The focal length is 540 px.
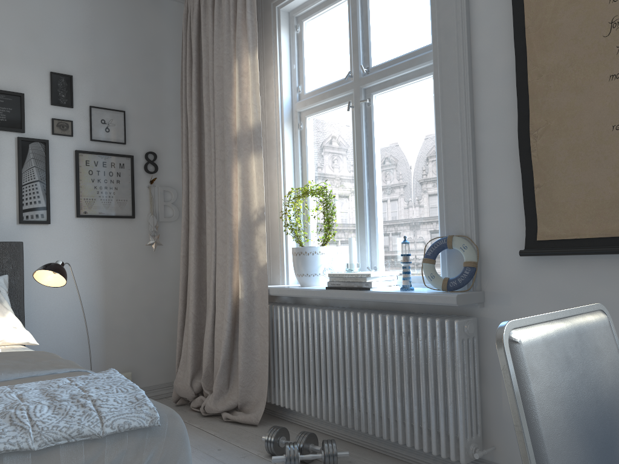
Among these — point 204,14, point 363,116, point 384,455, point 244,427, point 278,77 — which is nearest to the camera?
point 384,455

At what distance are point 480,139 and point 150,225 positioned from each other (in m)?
2.28

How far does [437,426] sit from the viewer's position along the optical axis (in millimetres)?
2142

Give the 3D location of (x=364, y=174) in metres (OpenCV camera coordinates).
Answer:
(0.28, -0.34, 2.70)

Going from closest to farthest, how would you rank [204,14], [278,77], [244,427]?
[244,427]
[278,77]
[204,14]

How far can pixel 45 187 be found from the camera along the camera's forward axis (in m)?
3.18

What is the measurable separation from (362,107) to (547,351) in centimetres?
201

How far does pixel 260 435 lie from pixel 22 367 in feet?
4.30

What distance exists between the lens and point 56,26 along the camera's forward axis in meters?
3.27

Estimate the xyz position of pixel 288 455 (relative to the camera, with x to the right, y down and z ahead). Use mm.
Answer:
(-88, 881, 2206)

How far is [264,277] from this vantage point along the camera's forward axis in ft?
9.49

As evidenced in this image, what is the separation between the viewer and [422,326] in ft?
7.08

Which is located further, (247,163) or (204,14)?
(204,14)

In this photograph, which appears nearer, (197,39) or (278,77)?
(278,77)

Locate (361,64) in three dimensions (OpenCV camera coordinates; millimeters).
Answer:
(262, -887, 2685)

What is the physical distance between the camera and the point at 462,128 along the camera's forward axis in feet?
7.05

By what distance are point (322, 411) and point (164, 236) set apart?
1705 mm

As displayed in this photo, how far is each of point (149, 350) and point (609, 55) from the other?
3.04 meters

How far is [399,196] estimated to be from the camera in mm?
2588

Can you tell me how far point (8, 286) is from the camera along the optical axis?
9.50 feet

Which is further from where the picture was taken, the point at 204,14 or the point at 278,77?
the point at 204,14

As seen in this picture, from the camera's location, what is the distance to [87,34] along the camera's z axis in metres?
3.39

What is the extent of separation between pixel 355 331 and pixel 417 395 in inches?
16.4
